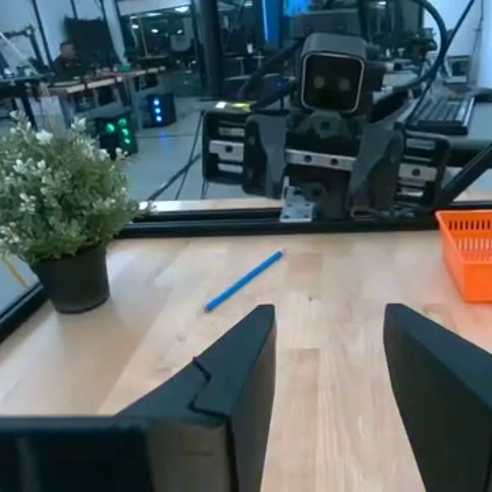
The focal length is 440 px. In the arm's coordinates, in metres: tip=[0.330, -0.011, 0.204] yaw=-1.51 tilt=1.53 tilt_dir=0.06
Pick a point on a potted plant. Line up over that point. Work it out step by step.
Potted plant: pixel (45, 192)
Going straight down, the gripper lands: below the image
Gap right in the image ~ -0.252 m
Gap up in the image ~ 0.320 m
Image right, in the arm's axes = (cos(yaw), sin(yaw)) = (cos(-1.51), sin(-1.51)) = (0.061, -0.998)
Image up, in the arm's axes = (-sin(yaw), cos(yaw)) = (0.998, 0.061)
Move = gap right * image right + gap up * image up = -0.252 * (0.061, -0.998) + 0.320 * (0.998, 0.061) = (0.304, 0.271) m
New position = tip + move = (0.330, -0.011) + (0.304, 0.271) = (0.634, 0.260) m
Distance to move = sqrt(0.304**2 + 0.271**2) = 0.407 m
Already lined up (within 0.02 m)? 0.407 >= 0.02, so no
